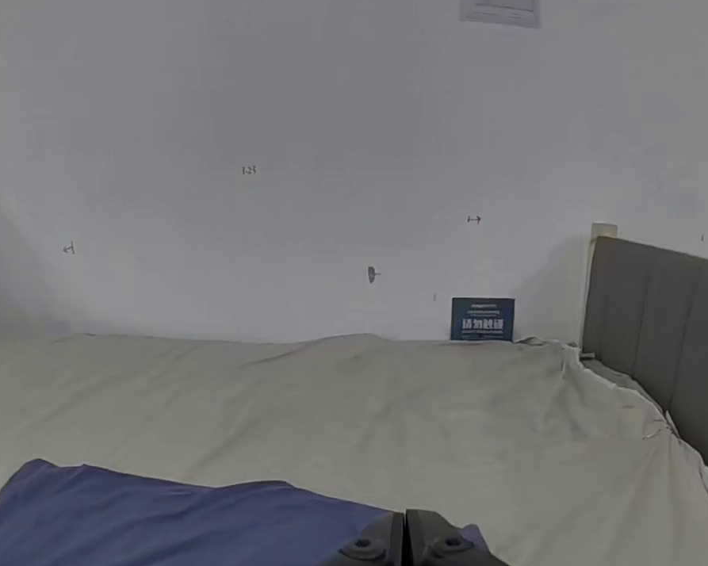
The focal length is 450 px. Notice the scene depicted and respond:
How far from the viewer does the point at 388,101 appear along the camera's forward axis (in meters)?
1.134

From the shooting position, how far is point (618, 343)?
84.3 centimetres

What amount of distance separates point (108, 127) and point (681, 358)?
155.0 cm

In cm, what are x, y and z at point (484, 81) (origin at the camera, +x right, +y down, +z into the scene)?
(33.4, -54.7, 109.9)

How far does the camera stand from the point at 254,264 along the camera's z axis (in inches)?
48.83

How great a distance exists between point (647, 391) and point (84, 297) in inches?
61.28

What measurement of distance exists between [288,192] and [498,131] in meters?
0.584

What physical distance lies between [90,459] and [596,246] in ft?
3.821

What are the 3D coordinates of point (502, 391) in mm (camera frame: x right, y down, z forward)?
(279, 206, 803)

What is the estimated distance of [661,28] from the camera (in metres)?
0.999

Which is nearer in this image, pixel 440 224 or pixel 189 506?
pixel 189 506

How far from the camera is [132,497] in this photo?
507 mm

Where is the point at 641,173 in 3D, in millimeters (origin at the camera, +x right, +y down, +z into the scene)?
(807, -334, 1090)

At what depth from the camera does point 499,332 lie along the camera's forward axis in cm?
120.8

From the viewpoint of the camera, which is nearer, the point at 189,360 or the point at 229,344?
the point at 189,360

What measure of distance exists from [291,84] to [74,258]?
862 millimetres

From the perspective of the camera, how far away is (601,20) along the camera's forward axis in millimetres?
1023

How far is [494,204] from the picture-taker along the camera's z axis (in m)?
1.154

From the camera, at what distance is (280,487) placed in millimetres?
526

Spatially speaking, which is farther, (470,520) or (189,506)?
(189,506)

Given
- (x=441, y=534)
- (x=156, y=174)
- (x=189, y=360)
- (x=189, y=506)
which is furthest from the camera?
(x=156, y=174)

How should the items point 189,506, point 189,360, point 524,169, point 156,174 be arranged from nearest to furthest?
point 189,506 → point 189,360 → point 524,169 → point 156,174

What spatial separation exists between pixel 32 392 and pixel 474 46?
135.7 cm
